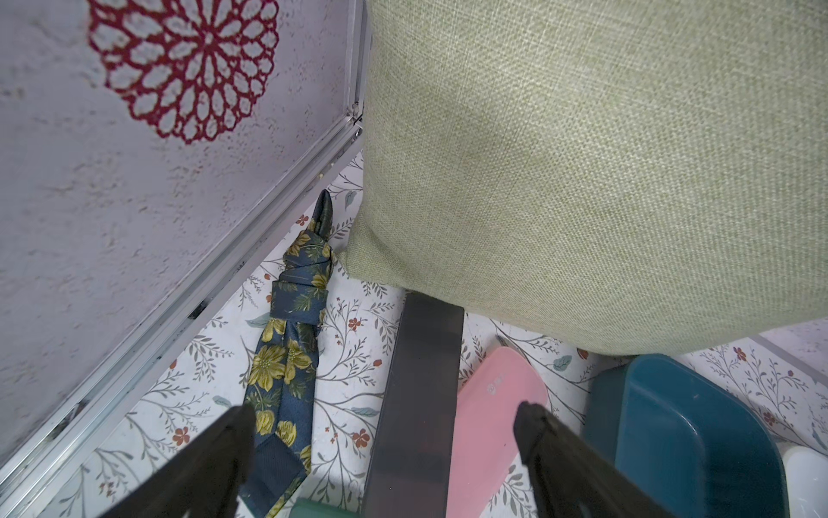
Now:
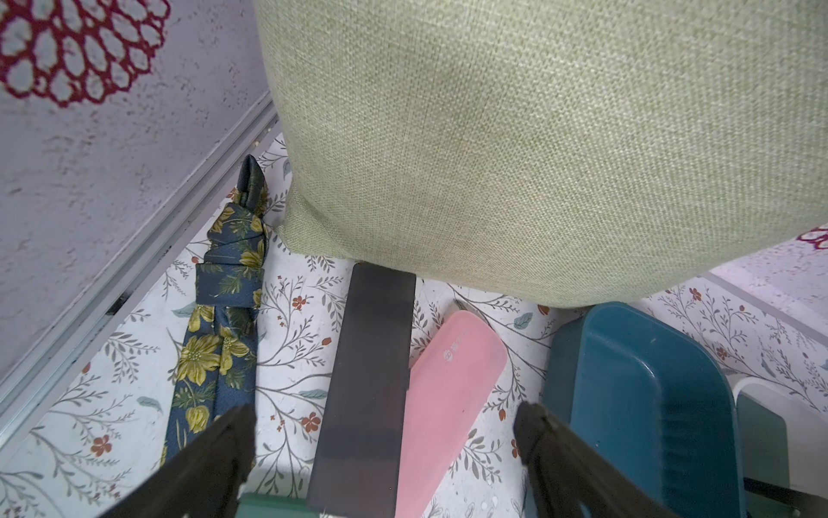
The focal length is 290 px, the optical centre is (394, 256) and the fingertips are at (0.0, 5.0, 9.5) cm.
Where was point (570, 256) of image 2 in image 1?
[623, 308]
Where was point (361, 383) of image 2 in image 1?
[412, 406]
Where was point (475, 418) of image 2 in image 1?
[515, 455]
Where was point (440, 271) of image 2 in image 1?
[491, 308]
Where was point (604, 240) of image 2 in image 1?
[658, 298]
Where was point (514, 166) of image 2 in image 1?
[583, 229]
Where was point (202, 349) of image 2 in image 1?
[270, 358]
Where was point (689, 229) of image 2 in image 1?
[741, 296]
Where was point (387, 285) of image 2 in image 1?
[439, 317]
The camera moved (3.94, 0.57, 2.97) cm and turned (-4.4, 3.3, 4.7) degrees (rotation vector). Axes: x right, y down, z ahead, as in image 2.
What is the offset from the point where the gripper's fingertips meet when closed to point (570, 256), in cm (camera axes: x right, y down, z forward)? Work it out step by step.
Same point in image 1: (623, 308)
Lens distortion: small
Corrected for the turn = (623, 308) rotated by (4.4, -3.3, -4.7) degrees = (598, 266)
Parallax in x = 598 - 570 = 28 px
Pixels from centre = 598 - 394 = 204 px
Depth = (focal length * move right - pixels from centre * move ahead) / parallax = (290 * 3.94 - 204 * 2.97) / 28 = (1142.6 - 605.88) / 28 = 536.72 / 28 = 19.2 cm
Right of the camera = (x - centre x) * depth / focal length = (570 - 394) * 19.2 / 290 = 11.7 cm
Down from the camera = (y - centre y) * depth / focal length = (256 - 256) * 19.2 / 290 = 0.0 cm
From the fingertips = (right, down, depth) - fingertips = (11.7, 0.0, 19.2) - (0.0, 5.0, 9.5) = (11.7, -5.0, 9.7) cm
Would closing now pinch that exact spot? no
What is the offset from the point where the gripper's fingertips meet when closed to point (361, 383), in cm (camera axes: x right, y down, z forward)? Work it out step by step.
Same point in image 1: (412, 406)
Lens distortion: small
Corrected for the turn = (412, 406) rotated by (4.4, -3.3, -4.7) degrees = (406, 377)
Parallax in x = 406 - 361 = 45 px
Pixels from centre = 406 - 394 = 12 px
Depth = (focal length * move right - pixels from centre * move ahead) / parallax = (290 * 3.94 - 12 * 2.97) / 45 = (1142.6 - 35.64) / 45 = 1106.96 / 45 = 24.6 cm
Right of the camera: about -2.8 cm
Down from the camera: about 10.1 cm
From the fingertips = (right, down, depth) - fingertips = (-2.8, 10.1, 24.6) - (0.0, 5.0, 9.5) = (-2.8, 5.1, 15.1) cm
Would closing now pinch that exact spot? no
